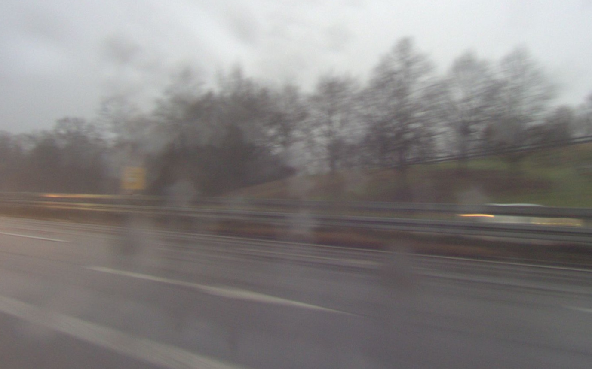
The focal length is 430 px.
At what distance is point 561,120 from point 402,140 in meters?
12.9

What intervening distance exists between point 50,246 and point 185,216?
5485mm

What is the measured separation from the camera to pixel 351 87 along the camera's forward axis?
58829 millimetres

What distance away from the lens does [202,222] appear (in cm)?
1683

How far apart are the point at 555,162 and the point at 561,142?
13.0 meters

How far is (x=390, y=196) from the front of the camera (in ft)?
132

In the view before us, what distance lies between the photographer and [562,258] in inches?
355

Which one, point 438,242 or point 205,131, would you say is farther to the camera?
point 205,131

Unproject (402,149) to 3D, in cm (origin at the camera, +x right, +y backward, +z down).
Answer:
(937, -3706, -300)

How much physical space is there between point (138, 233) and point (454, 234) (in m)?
11.0

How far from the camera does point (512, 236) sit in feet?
31.5

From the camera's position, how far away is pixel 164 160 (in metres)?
60.2

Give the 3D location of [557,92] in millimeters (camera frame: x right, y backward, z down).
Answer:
(21311, -33233, -7318)

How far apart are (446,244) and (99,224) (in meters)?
14.7

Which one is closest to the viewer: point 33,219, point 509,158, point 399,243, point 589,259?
point 589,259

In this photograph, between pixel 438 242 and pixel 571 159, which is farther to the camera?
pixel 571 159

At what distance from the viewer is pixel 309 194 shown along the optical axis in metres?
45.5

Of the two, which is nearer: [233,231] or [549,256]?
[549,256]

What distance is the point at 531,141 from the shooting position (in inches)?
1362

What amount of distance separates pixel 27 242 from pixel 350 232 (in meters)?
9.24

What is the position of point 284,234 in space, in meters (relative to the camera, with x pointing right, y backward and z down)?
(-0.33, -12.97, 1.46)

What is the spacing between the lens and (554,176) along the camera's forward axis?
39.5m

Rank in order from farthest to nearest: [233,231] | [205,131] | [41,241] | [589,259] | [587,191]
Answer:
[205,131]
[587,191]
[233,231]
[41,241]
[589,259]
